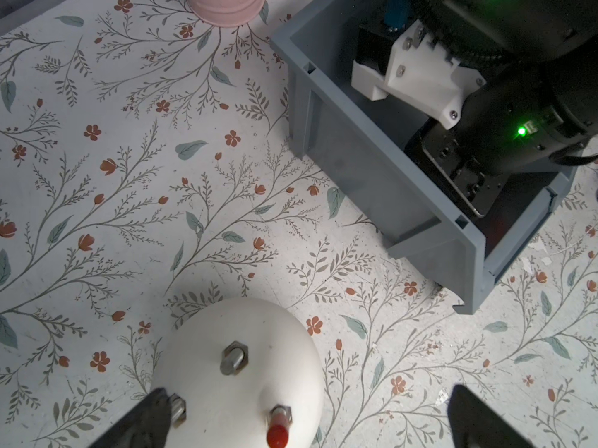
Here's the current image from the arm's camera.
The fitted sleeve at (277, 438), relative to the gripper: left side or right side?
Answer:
Left
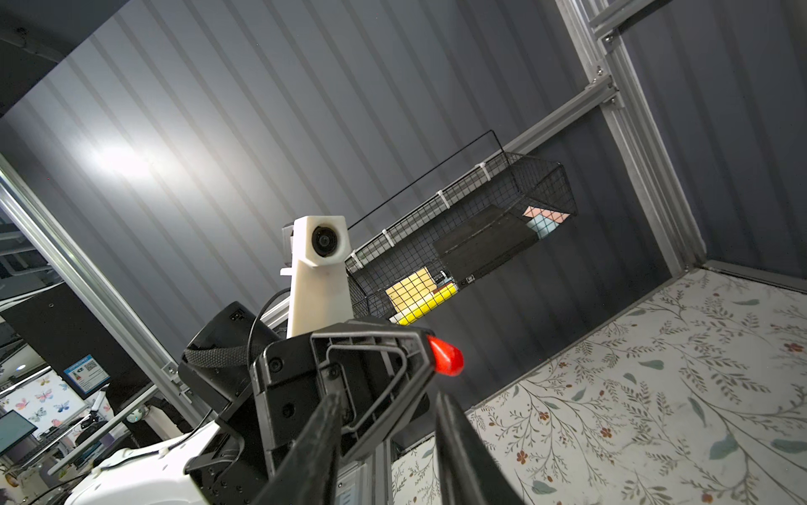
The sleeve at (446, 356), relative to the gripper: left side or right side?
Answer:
Right
